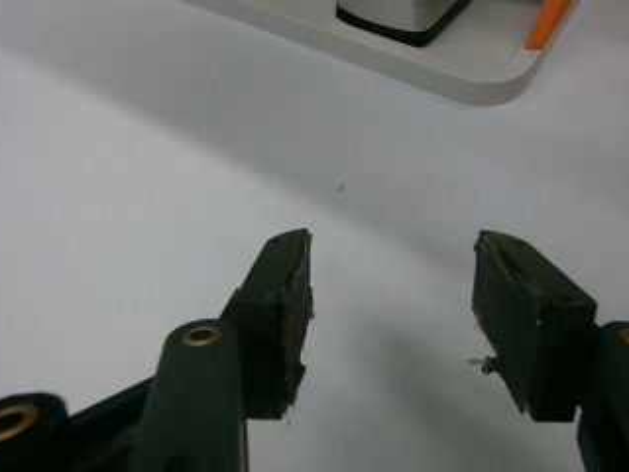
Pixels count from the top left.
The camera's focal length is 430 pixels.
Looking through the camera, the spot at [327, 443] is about 118 mm away.
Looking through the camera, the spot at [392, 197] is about 157 mm away.
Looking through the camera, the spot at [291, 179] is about 168 mm away.
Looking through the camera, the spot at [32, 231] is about 173 mm away.
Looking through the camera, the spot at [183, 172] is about 178 mm away.
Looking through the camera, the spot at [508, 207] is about 147 mm away.
